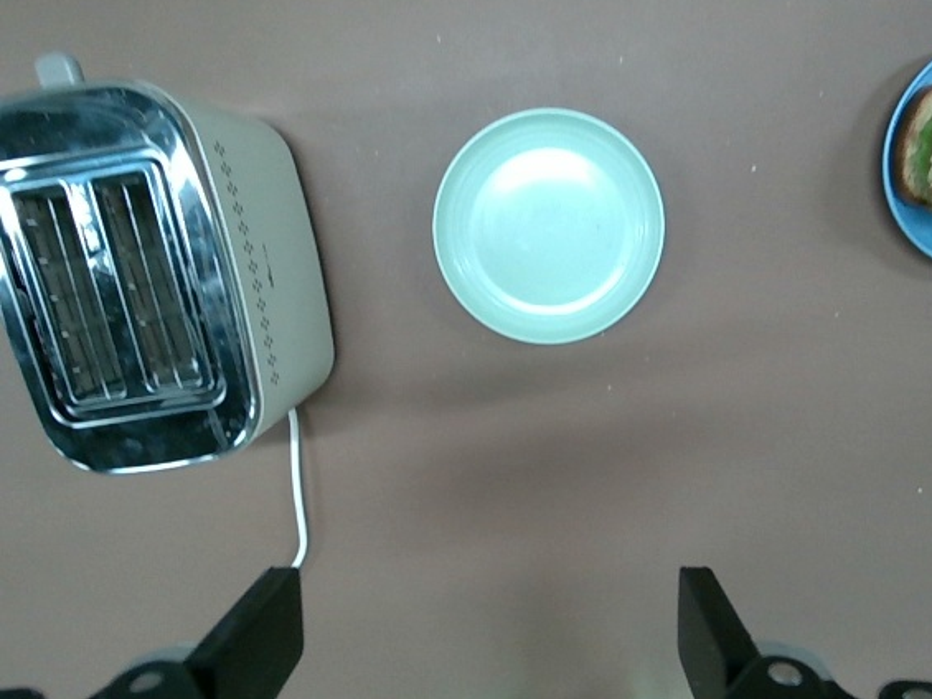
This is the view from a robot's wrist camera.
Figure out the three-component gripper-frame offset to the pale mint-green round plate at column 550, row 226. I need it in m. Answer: 0.025 m right, 0.125 m up, 0.417 m forward.
